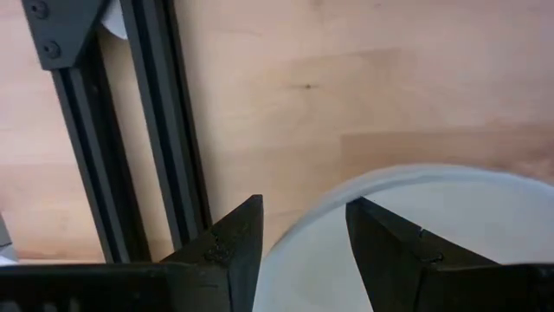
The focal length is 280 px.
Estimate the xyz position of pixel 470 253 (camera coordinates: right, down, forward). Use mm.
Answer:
(43, 21, 62)

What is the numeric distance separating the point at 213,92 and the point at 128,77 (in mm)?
55

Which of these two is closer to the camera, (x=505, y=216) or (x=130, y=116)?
(x=505, y=216)

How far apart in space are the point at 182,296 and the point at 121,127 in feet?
0.58

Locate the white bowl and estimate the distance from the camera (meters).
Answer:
(459, 212), 0.159 meters

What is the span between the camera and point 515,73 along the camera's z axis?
14.4 cm

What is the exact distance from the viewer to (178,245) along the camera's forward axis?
188mm

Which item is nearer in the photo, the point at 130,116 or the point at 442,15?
the point at 442,15

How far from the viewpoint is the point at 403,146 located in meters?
0.16

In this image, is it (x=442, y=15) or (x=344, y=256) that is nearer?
(x=442, y=15)

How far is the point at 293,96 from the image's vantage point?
0.17 meters

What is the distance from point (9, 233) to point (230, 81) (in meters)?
0.22

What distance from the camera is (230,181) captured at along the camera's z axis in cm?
18.5

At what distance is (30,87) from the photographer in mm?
181

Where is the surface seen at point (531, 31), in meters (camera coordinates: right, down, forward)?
(0.127, -0.063, 0.139)

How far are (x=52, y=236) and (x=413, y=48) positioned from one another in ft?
0.91

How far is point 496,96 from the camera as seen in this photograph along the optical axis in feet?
0.49

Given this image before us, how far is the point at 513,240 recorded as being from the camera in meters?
0.16
